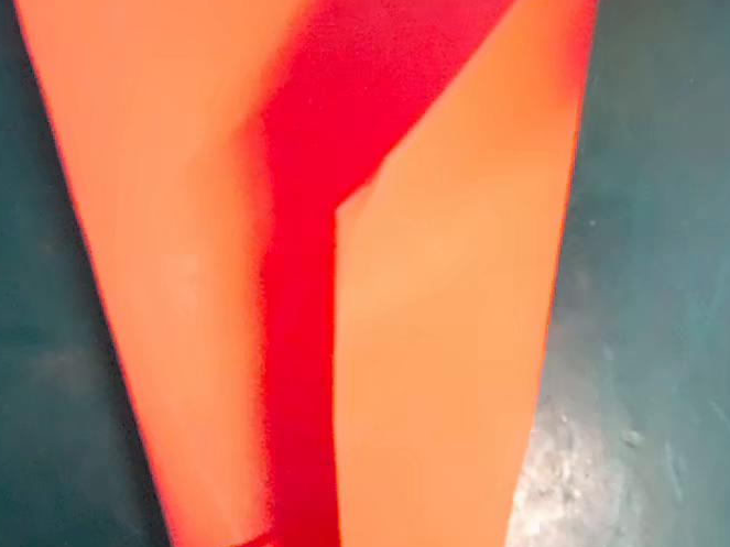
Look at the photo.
What's the distance from my viewpoint to the spot at pixel [145, 490], in millimetres? Number only.
Answer: 97
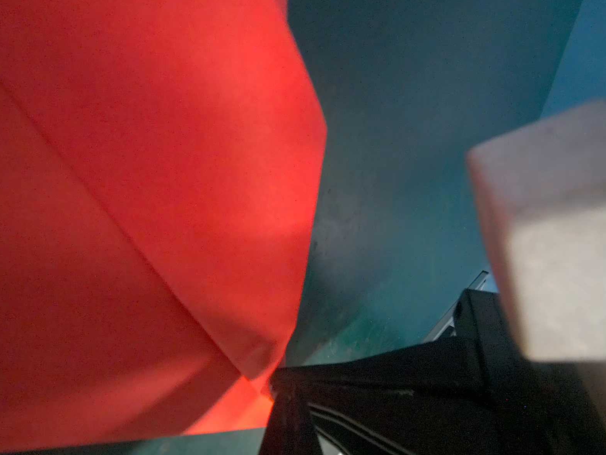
What's the distance from my viewpoint to the spot at pixel [431, 55], in millimetres? Number only.
Answer: 134
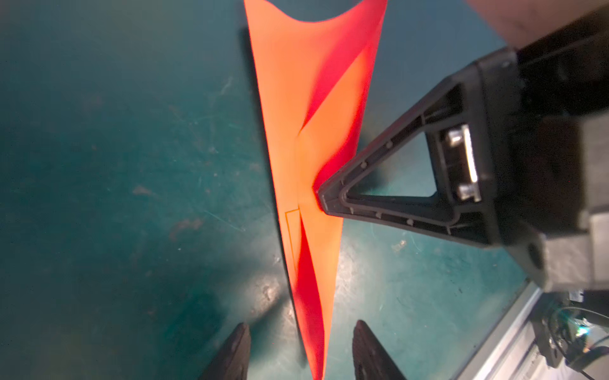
What's the distance from my viewpoint to the spot at pixel [367, 254], in millimetres? Number only.
Answer: 146
